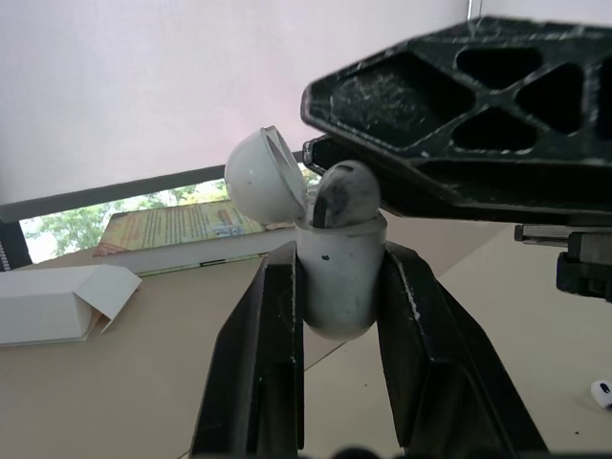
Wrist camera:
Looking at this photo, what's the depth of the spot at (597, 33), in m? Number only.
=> 0.060
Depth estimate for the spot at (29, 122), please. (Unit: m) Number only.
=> 0.550
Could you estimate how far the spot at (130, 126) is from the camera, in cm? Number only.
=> 64.0
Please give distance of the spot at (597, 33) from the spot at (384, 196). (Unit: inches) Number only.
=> 1.7
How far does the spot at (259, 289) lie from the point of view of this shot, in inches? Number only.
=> 2.8
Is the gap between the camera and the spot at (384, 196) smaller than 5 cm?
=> no
